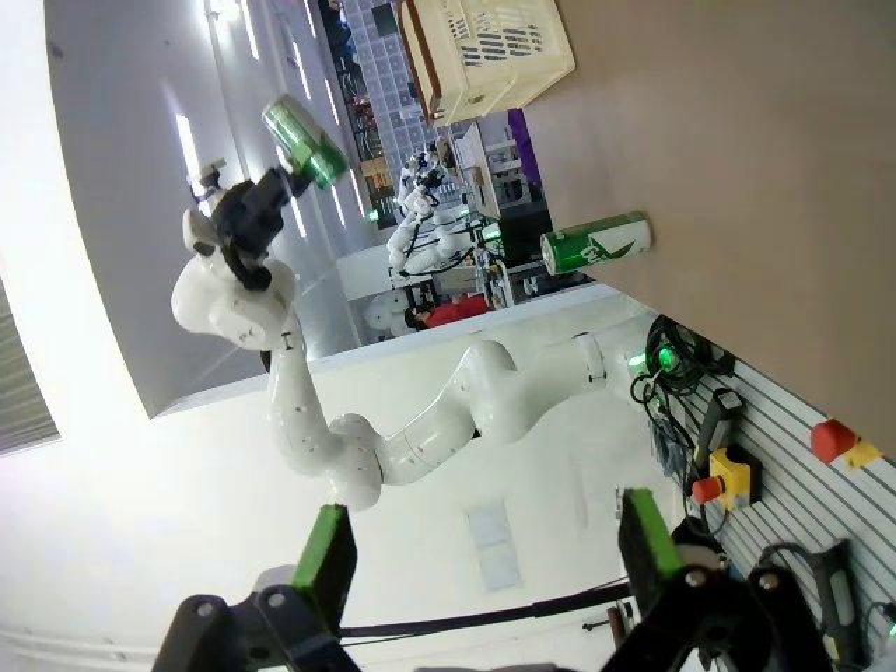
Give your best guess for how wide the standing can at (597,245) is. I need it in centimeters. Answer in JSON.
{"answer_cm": 5.1}
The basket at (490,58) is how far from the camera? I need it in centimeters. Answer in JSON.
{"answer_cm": 60.9}
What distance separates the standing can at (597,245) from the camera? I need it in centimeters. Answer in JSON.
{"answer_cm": 57.4}
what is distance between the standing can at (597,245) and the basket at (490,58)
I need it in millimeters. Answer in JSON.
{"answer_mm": 300}
